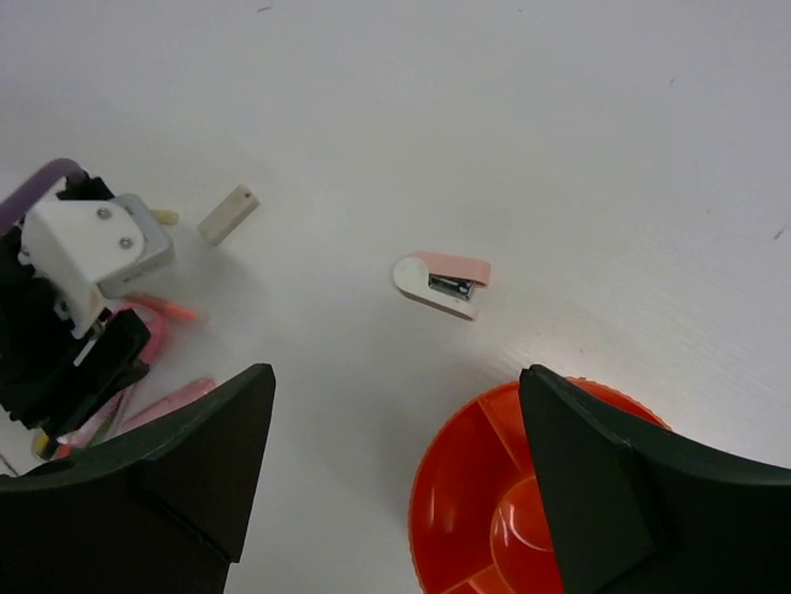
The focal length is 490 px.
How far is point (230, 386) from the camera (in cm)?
12.0
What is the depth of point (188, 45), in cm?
46.7
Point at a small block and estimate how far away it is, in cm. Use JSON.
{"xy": [235, 209], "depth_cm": 41.0}
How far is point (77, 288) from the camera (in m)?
0.24
